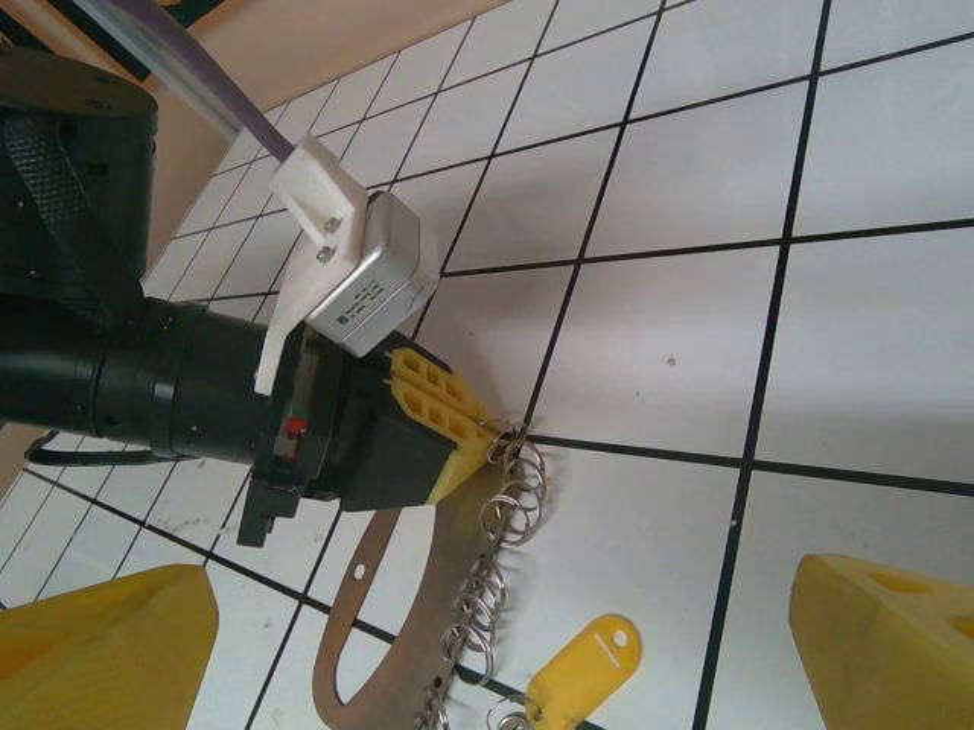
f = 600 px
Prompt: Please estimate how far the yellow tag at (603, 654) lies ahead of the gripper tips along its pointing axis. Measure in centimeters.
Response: about 7.5 cm

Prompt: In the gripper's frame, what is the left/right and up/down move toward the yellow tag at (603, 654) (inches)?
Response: 1.5 in to the right, then 4.3 in down

